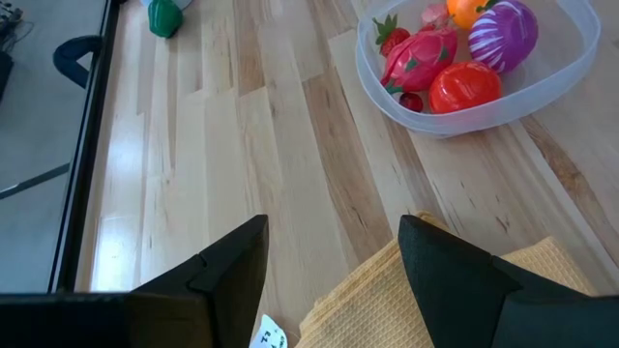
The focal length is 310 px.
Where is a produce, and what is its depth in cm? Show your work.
Location: (504, 34)
Opposite edges: (479, 18), (530, 53)
Size in the image = √((530 - 479)² + (53 - 18)²) = 62 px
Physical size ≈ 5.0 cm
Distance = focal length × physical size / size in the image = 310 × 5.0 / 62 = 25.0 cm
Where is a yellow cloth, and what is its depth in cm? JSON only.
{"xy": [366, 315], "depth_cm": 21.4}
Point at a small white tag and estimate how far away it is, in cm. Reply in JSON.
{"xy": [274, 333], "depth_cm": 26.5}
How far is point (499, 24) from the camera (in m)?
0.250
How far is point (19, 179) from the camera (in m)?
2.003
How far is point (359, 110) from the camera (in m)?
0.332
